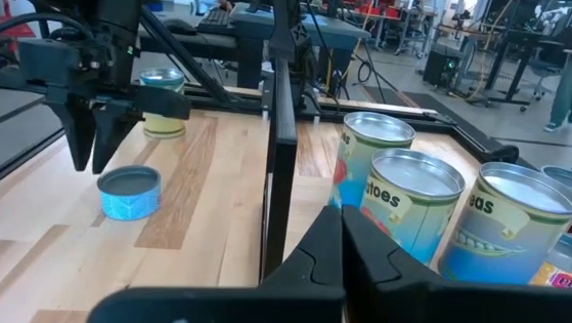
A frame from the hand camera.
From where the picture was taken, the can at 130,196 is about 37.1 centimetres away.
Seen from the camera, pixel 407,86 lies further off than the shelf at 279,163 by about 374.0 centimetres.
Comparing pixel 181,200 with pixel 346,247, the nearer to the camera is pixel 346,247.
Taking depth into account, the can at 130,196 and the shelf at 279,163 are 26.0 centimetres apart.
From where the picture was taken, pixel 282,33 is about 60.9 centimetres away.
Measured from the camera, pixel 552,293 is 3.4 centimetres away.
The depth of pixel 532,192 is 23.6 centimetres.
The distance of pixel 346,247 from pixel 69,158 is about 50.5 centimetres.
